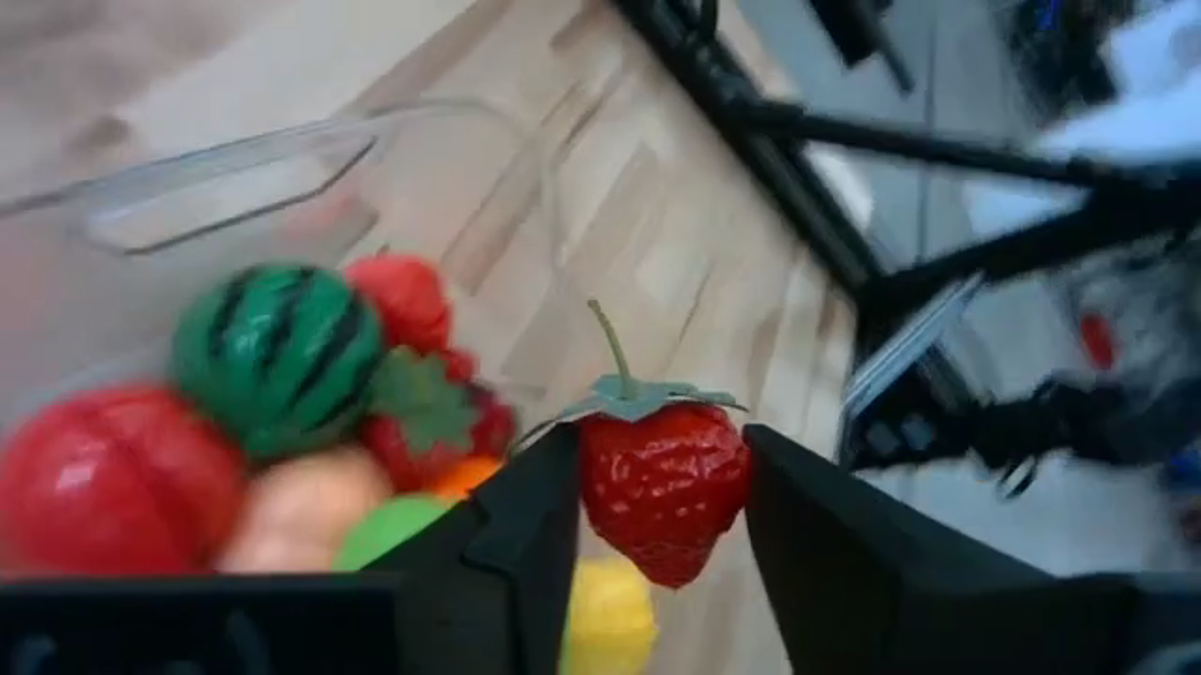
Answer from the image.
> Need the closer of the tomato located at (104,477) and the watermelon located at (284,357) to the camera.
tomato
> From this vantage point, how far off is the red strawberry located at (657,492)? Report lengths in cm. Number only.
9.3
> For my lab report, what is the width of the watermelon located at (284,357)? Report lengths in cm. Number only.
5.6
